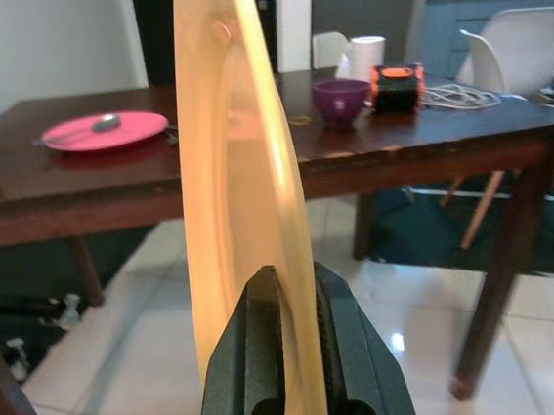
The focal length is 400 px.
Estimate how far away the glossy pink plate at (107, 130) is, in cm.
63.7
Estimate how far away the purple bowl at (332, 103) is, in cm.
62.5
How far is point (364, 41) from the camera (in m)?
0.869
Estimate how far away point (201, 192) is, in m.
0.193
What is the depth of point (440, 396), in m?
0.929
